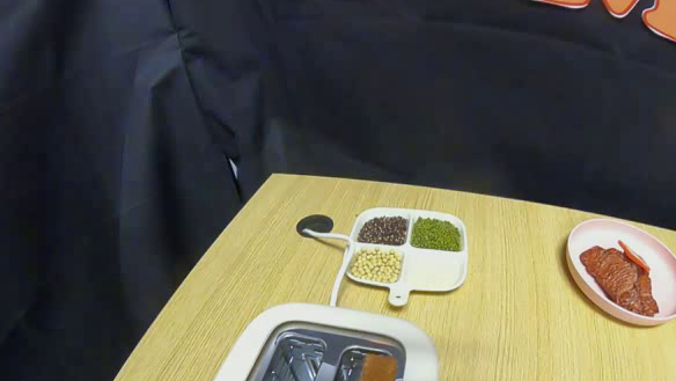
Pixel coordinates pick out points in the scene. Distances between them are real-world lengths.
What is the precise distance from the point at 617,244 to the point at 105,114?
3.133 feet

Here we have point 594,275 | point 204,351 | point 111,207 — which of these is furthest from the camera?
point 111,207

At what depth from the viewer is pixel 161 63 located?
73.0 cm

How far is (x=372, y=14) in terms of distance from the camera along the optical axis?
25.13 inches

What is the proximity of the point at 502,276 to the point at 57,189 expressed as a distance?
2.575 ft

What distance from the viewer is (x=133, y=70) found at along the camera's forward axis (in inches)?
26.92

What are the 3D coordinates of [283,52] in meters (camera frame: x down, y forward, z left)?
(-0.354, 0.783, 0.119)

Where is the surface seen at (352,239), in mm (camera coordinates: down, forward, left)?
(74, 501, -19)

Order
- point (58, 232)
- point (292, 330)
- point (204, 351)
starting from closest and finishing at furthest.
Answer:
point (292, 330) → point (204, 351) → point (58, 232)

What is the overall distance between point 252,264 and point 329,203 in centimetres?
18.5

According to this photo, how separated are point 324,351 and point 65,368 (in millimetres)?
719

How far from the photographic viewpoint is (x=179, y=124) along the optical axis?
0.813m

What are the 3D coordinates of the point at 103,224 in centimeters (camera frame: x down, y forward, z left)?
(5.0, 69.8, 49.6)

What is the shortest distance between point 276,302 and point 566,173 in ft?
1.911

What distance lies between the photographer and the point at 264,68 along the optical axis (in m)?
0.832

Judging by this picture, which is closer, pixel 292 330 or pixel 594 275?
pixel 292 330

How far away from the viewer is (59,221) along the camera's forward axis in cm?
60.1

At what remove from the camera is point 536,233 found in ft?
1.720

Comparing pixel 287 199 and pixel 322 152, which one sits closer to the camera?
pixel 287 199

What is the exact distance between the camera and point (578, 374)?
11.65 inches

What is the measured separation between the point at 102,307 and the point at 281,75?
0.701m

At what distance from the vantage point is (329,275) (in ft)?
1.530

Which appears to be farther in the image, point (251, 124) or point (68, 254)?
point (251, 124)
